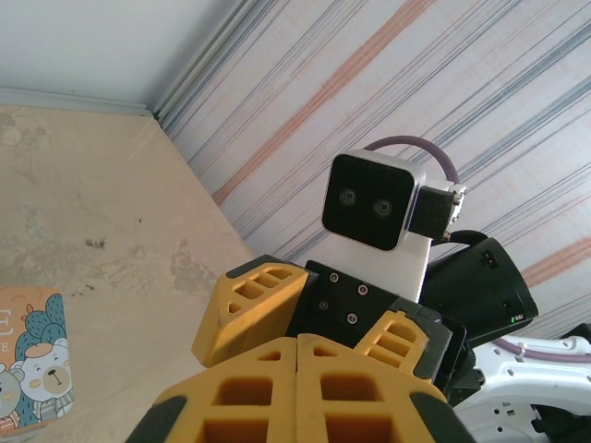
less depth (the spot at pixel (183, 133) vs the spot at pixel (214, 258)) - The spot at pixel (214, 258)
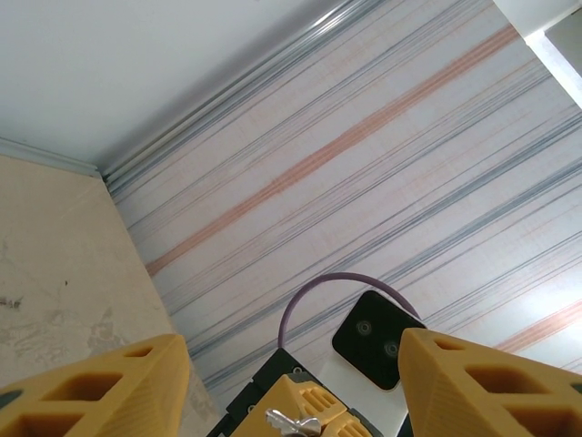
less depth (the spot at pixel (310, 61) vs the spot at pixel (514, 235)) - The spot at pixel (514, 235)
